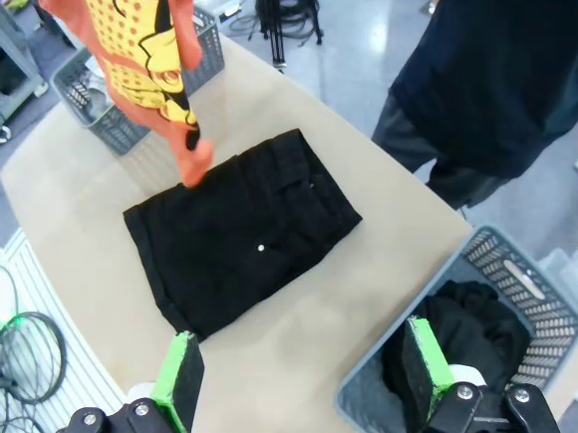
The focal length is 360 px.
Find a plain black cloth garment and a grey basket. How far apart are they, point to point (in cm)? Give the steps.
Plain black cloth garment: pixel (224, 241), depth: about 52.5 cm
Grey basket: pixel (488, 259), depth: about 49.2 cm
Gap in the image plane: about 38.9 cm
Depth gap = 52.5 - 49.2 = 3.3 cm
Total distance = sqrt(gap in the image plane^2 + depth gap^2) = sqrt(38.9^2 + 3.3^2) = 39.0 cm
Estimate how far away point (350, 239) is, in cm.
55.9
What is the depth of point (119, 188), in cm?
58.9
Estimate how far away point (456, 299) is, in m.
0.491
